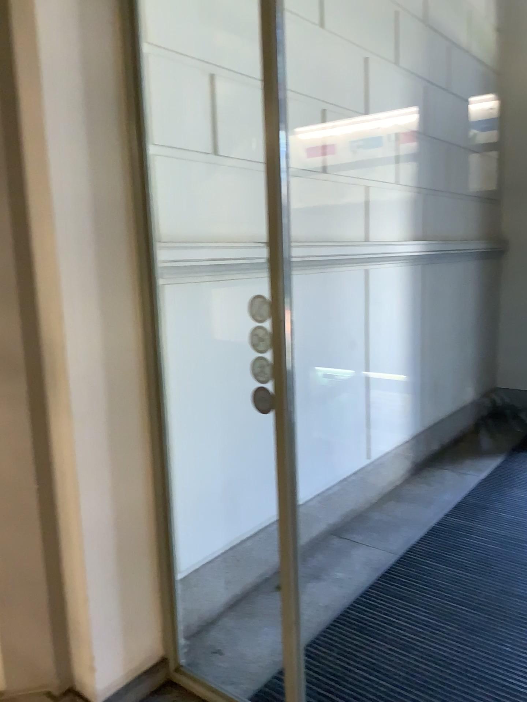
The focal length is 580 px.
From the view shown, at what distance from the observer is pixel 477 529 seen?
3672 mm

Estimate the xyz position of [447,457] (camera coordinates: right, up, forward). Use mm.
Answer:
(1567, -972, 4941)

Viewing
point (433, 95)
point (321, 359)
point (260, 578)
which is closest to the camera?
point (260, 578)

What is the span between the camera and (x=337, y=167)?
358cm

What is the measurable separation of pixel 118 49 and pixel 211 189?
0.78 metres

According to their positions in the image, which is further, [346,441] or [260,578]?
[346,441]

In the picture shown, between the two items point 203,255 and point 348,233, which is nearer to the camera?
point 203,255

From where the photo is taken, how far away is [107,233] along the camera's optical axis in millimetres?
2146

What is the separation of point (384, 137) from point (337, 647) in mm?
3138

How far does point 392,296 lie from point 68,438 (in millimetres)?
2813

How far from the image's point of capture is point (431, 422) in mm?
4855

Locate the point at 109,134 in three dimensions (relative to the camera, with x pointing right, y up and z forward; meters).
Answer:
(-0.55, 0.76, 2.12)

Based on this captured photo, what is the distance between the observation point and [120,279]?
221 cm

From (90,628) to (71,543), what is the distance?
342mm

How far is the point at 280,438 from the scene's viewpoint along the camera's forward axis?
6.29 ft

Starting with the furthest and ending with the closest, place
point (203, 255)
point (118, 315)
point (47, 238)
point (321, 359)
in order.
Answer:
point (321, 359)
point (203, 255)
point (118, 315)
point (47, 238)

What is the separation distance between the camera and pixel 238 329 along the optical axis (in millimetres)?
2947

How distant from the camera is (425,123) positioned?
4.43 meters

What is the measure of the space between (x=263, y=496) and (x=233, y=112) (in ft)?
6.61

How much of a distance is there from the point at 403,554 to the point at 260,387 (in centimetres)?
193

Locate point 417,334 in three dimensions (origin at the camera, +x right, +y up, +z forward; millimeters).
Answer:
(1233, 70, 4645)

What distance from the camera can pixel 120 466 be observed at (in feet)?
7.52

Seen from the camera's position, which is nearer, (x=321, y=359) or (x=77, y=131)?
(x=77, y=131)
